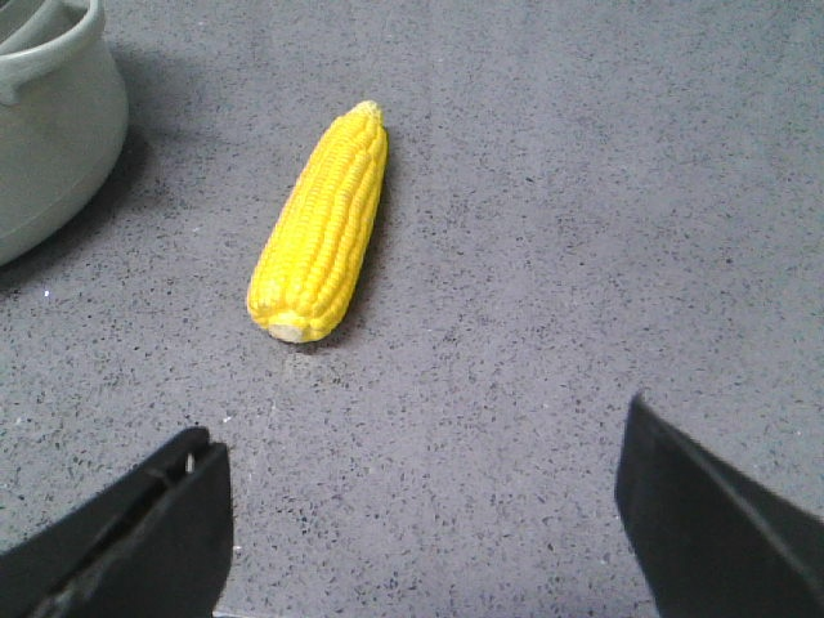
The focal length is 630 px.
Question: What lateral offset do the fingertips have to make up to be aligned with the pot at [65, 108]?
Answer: Left: 7.4 in.

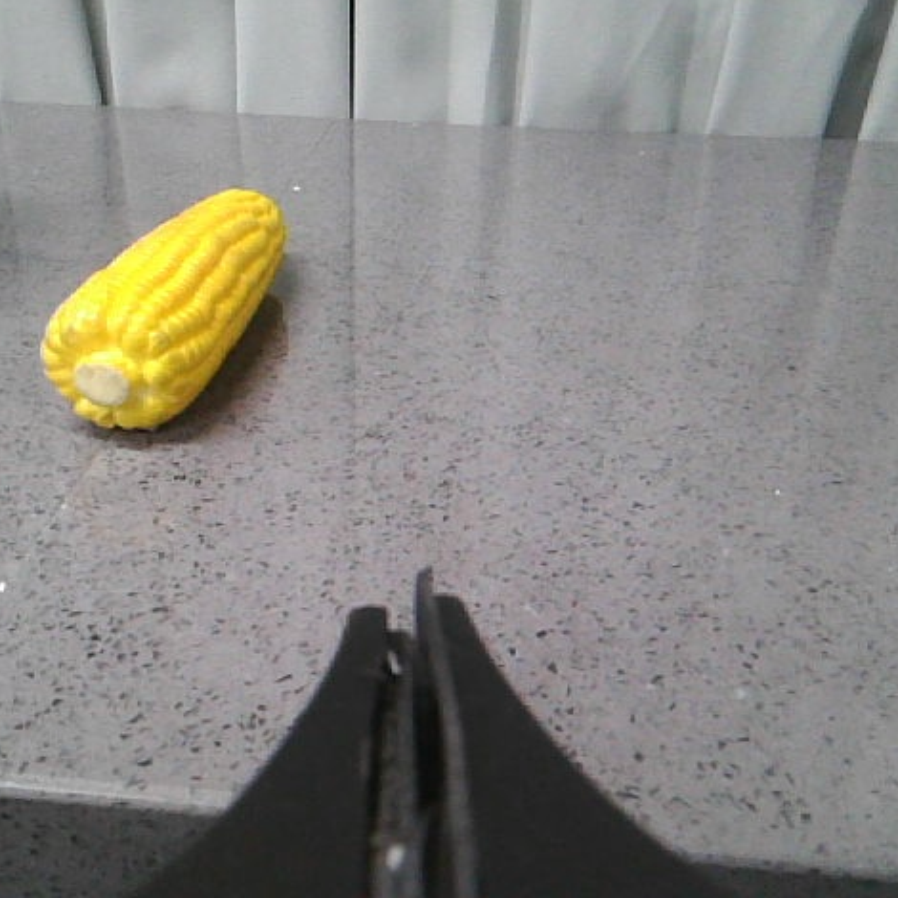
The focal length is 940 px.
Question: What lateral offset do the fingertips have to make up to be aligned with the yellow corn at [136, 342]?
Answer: Left: 3.2 in.

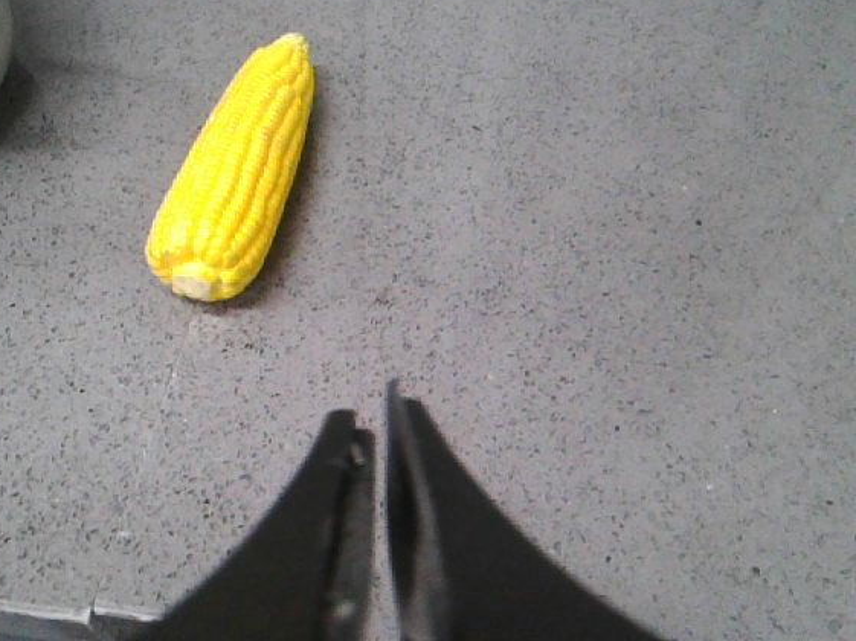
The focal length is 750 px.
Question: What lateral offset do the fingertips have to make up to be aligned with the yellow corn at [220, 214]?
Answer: Left: 2.6 in.

